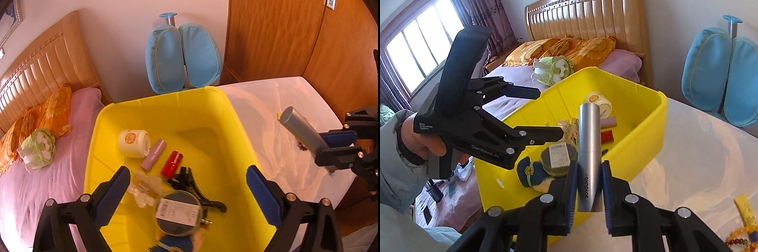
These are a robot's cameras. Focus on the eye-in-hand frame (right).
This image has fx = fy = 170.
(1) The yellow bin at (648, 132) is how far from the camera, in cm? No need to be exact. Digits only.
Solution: 25
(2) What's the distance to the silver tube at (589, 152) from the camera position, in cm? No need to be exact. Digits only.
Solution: 12
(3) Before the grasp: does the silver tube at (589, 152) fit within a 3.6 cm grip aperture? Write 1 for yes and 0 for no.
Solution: 1
